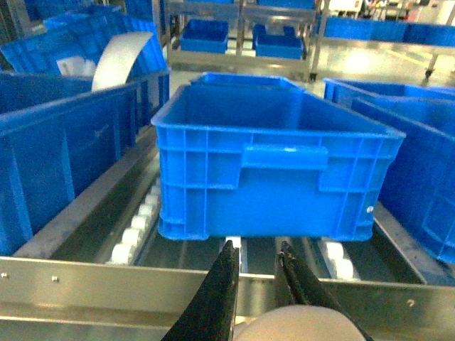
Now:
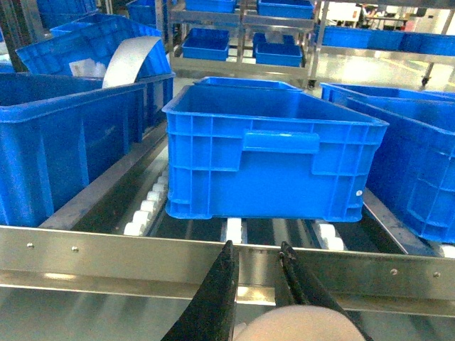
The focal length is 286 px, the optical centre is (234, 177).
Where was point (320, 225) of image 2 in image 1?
[327, 243]
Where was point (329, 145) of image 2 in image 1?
[339, 159]
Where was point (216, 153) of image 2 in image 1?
[212, 169]
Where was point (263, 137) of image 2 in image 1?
[265, 153]
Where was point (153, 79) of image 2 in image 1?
[148, 77]
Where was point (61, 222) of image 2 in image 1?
[39, 249]
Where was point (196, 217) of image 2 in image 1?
[191, 237]
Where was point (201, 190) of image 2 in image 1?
[196, 209]
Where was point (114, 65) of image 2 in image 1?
[103, 64]
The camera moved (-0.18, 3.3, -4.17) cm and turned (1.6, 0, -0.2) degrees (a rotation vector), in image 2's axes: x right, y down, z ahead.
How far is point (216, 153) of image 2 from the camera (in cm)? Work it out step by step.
In image 1: (212, 169)
Lens distortion: small
With the camera's turn undone = (212, 169) rotated by (-1.6, 0, 0.2) degrees = (212, 177)
Parallax in y = 177 - 153 = 24 px
Pixels from centre = 177 - 177 = 0 px
Depth = (focal length * move down - pixels from centre * move ahead) / parallax = (286 * 3.3 - 0 * (-4.17)) / 24 = (943.8 - 0) / 24 = 943.8 / 24 = 39.3 cm
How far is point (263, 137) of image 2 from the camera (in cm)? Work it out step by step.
In image 1: (265, 153)
Lens distortion: small
With the camera's turn undone = (265, 153) rotated by (-1.6, 0, 0.2) degrees = (265, 161)
Parallax in y = 161 - 137 = 24 px
Pixels from centre = 161 - 177 = -16 px
Depth = (focal length * move down - pixels from centre * move ahead) / parallax = (286 * 3.3 - (-16) * (-4.17)) / 24 = (943.8 - 66.72) / 24 = 877.08 / 24 = 36.5 cm
